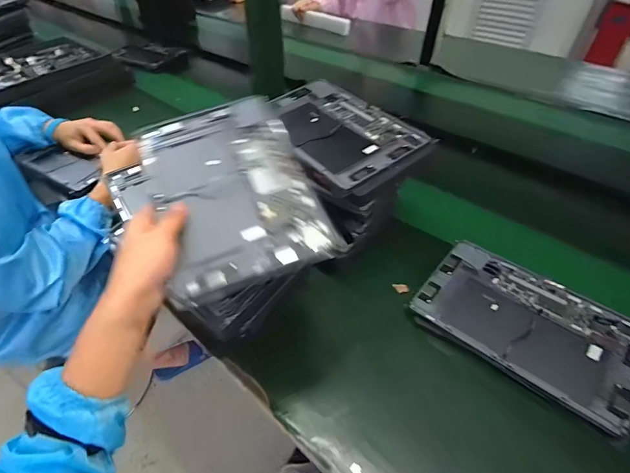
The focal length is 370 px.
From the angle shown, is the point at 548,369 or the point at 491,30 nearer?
the point at 548,369

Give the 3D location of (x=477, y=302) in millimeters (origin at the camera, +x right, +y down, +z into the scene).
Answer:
(222, 92, 543)

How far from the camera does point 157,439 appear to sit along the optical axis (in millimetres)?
1058

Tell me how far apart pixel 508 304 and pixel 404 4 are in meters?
1.535

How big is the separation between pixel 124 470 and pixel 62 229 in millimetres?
759

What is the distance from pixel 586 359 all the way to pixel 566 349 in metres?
0.022

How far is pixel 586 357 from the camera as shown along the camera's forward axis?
48.6 centimetres

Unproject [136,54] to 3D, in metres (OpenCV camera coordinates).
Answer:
(-0.613, -0.625, 1.228)

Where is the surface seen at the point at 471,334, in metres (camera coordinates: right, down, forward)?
(0.201, 0.127, 0.509)

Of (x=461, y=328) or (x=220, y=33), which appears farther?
(x=220, y=33)

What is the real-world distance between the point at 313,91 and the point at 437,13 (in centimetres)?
61.7

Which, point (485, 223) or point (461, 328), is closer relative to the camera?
point (461, 328)

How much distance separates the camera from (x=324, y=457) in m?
0.418

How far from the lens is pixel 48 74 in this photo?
3.176 ft

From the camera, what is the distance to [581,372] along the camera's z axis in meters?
0.475

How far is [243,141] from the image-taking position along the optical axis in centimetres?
45.7

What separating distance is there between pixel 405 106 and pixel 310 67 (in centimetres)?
41.1

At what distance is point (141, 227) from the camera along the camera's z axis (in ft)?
1.184

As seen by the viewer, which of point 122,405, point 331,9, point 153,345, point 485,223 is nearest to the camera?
point 122,405

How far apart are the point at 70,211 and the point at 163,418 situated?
765mm

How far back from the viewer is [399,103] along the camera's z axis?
122.5cm

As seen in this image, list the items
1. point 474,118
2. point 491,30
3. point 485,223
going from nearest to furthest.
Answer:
point 485,223 < point 474,118 < point 491,30

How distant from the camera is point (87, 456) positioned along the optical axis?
295mm
